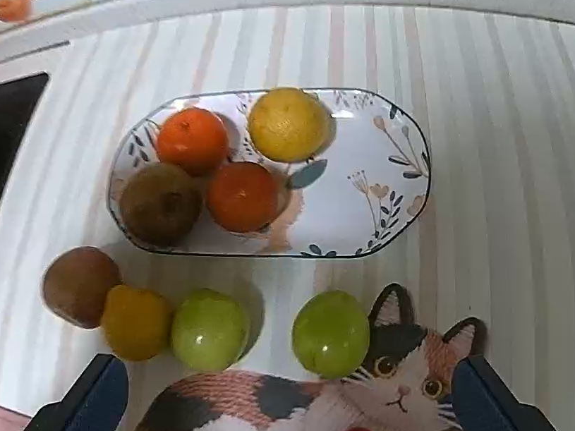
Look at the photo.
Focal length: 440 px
[request] Knock the yellow citrus into the brown pear: which way does the brown pear go on camera, left or right?
[reply] left
[request] Going sideways from the left border of the picture to the brown pear, would the path cross the yellow citrus's horizontal position?
[reply] no
[request] From which side should air be blown at the oval floral plate at (376,198) to move it toward the photo's middle, left or right?
[reply] right
[request] If your eyes travel down the frame, which of the brown pear or the yellow citrus is the final one they meet?
[reply] the brown pear
